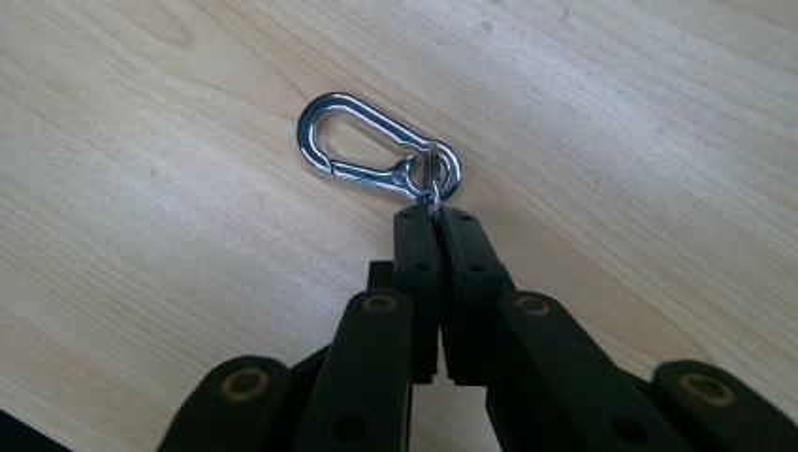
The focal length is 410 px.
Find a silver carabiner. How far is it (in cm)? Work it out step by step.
Pixel: (392, 179)
Opposite edges: (301, 115), (452, 191)
Size in the image = √((452 − 301)² + (191 − 115)²) = 169 px
Actual size ≈ 4.9 cm
Depth = focal length × actual size / size in the image = 410 × 4.9 / 169 = 11.9 cm
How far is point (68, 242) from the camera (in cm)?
12.7
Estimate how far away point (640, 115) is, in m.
0.117
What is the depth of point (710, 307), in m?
0.121
